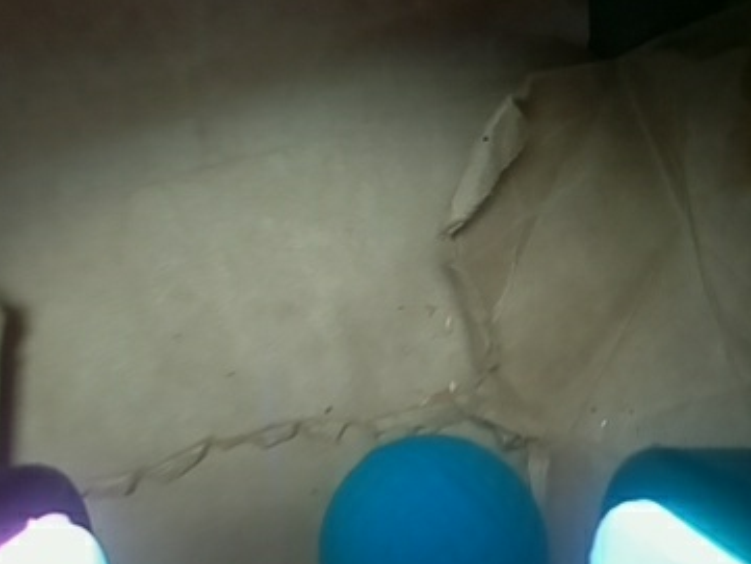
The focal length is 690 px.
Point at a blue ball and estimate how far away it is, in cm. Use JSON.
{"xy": [431, 537], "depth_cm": 11.4}
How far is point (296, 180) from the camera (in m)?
0.151
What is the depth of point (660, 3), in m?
0.134
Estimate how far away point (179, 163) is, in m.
0.151
